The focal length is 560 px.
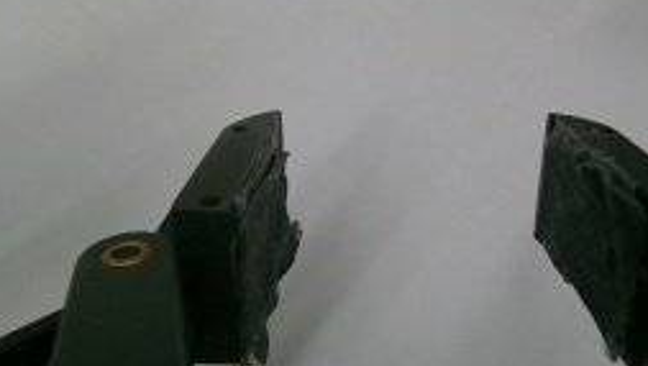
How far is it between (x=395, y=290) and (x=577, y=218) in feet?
0.195

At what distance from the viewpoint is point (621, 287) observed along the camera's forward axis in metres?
0.077

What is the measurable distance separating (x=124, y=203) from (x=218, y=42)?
0.182ft

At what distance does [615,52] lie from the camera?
18.6 centimetres

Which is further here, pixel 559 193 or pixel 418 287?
pixel 418 287

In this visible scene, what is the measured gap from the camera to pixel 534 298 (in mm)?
144

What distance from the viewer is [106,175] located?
0.142 meters

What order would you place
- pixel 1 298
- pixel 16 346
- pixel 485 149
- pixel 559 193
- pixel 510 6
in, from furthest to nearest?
pixel 510 6, pixel 485 149, pixel 1 298, pixel 559 193, pixel 16 346

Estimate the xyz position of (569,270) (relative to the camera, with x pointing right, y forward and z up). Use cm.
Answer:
(4.2, 9.2, -1.5)

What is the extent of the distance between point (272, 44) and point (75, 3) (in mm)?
58

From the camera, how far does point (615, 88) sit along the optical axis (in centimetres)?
17.9

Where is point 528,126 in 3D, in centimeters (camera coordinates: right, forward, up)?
(6.3, 16.7, 1.7)

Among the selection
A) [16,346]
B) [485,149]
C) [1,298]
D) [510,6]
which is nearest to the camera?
[16,346]

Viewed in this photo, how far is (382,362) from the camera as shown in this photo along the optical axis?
13.2 cm

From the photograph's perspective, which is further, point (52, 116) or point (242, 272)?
point (52, 116)

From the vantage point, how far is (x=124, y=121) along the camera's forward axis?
149 mm

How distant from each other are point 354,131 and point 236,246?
87mm

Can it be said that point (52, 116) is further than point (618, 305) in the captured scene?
Yes

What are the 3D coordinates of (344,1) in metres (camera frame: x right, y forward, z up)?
(0.007, 0.178, 0.059)

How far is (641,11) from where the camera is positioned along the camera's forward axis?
197 mm

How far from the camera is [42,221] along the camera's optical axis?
135 mm

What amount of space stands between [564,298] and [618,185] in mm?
76

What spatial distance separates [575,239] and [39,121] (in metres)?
0.129
